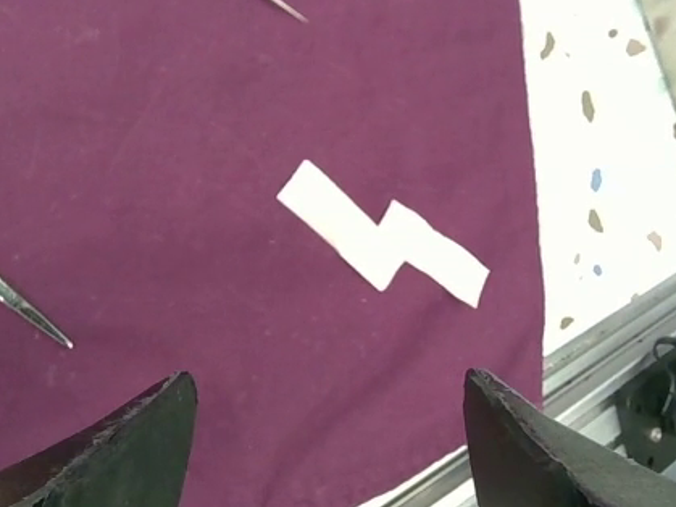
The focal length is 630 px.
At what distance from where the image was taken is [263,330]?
28.3 centimetres

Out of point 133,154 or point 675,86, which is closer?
point 133,154

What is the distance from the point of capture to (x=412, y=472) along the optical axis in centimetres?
32.3

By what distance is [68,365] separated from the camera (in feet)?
0.803

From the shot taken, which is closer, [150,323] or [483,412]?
[483,412]

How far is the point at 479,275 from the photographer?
0.340 meters

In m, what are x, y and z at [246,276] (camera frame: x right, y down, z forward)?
(-0.040, 0.011, 0.279)

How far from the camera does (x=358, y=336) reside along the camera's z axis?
0.306 metres

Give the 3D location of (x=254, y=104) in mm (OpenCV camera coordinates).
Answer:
(-37, -65, 280)

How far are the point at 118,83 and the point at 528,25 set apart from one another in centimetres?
23.1

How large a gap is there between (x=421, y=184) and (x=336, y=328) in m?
0.086

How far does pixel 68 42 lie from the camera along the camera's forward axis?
0.244 m

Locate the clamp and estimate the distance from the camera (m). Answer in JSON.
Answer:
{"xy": [8, 304], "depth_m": 0.234}

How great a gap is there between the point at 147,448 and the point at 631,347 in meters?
0.380

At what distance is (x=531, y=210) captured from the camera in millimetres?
359

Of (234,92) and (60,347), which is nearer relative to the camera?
(60,347)

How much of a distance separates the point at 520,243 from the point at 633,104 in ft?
0.449

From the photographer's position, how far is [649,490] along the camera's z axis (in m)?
0.076

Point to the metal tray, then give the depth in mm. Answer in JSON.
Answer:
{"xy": [662, 5], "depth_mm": 399}
